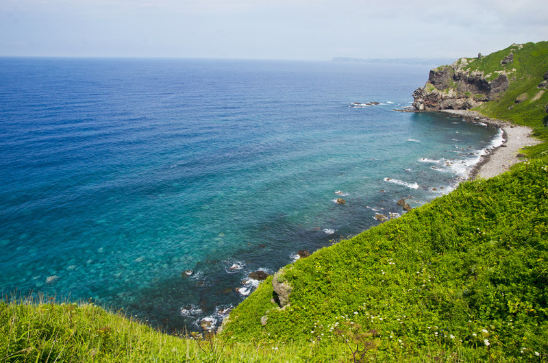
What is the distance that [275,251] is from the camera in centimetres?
4203

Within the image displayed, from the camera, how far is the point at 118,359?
10.9m

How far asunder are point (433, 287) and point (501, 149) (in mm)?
81419

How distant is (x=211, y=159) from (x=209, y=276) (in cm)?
4016

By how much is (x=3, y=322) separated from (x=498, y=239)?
1158 inches

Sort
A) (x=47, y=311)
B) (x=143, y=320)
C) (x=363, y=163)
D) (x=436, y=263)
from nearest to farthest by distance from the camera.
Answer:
(x=47, y=311) < (x=436, y=263) < (x=143, y=320) < (x=363, y=163)

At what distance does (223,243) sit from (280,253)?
942cm

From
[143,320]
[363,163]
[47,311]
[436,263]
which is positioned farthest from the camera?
[363,163]

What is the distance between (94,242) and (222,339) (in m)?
32.5

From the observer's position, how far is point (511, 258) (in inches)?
686

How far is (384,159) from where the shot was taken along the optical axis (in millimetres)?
76562

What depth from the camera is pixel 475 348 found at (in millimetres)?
14523

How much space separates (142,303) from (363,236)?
27398 millimetres

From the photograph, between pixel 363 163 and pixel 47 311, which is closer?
pixel 47 311

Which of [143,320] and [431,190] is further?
[431,190]

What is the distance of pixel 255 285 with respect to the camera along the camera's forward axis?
3594cm

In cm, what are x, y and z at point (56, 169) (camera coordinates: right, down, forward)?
(-4785, -264, 6028)

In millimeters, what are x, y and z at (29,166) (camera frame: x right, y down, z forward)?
(-53657, -3227, 60031)

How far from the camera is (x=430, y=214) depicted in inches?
1009

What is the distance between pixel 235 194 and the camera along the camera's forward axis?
57.0 metres

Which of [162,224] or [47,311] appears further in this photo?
[162,224]

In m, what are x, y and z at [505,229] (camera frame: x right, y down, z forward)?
(17.38, 3.62, 20.53)

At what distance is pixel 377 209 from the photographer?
172ft
